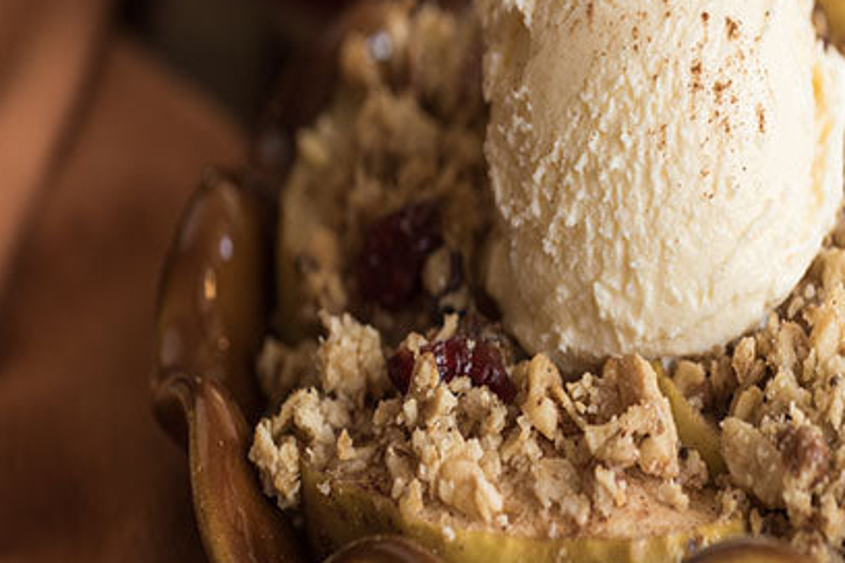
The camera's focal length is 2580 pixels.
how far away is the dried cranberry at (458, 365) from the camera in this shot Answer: About 32 cm.
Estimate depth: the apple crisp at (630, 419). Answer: About 31 cm.
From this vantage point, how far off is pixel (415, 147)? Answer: About 36 cm.
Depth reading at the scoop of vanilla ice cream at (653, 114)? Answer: About 32 cm.
